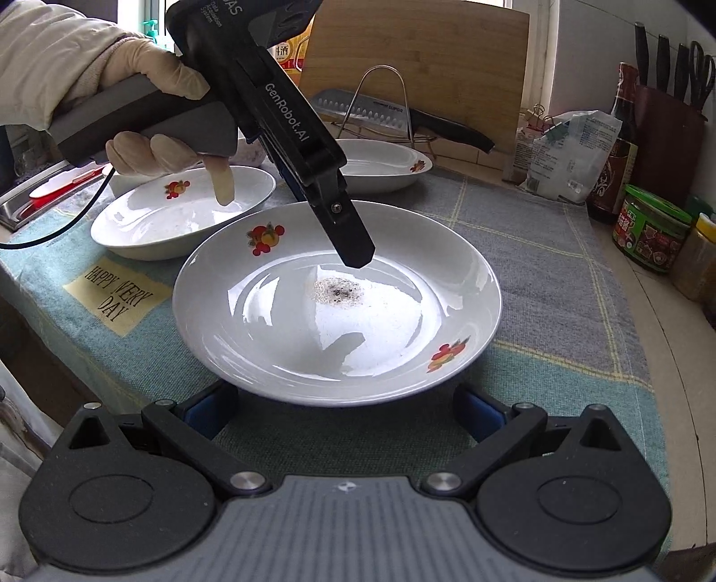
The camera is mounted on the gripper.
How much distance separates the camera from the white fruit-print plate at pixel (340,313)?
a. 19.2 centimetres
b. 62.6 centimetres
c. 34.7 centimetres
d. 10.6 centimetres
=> a
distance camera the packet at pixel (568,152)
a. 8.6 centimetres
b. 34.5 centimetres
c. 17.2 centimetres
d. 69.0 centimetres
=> b
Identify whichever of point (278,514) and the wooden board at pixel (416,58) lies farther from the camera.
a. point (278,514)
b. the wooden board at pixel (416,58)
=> b
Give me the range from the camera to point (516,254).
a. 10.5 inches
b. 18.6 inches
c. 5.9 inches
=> a
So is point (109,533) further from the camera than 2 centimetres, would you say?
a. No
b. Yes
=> b
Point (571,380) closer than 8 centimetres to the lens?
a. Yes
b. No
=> b
